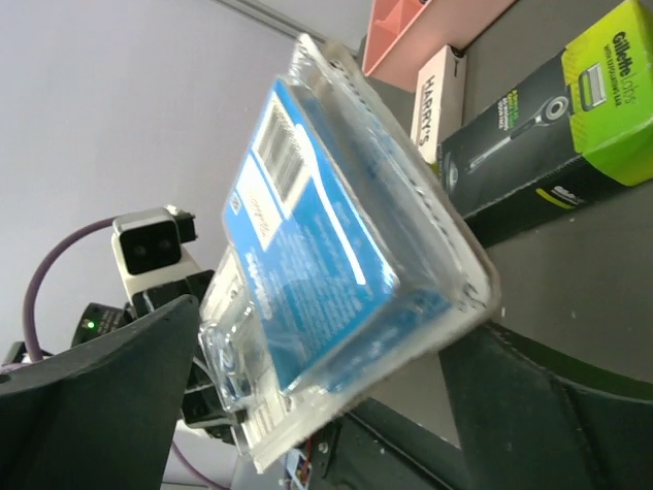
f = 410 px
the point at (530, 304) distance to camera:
313 millimetres
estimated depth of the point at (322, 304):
116 millimetres
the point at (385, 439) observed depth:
435 millimetres
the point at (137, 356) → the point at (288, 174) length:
68 millimetres
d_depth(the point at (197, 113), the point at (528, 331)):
554 millimetres
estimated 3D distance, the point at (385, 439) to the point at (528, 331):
213 millimetres
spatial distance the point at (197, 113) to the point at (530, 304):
773 millimetres
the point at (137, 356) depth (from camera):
99 millimetres
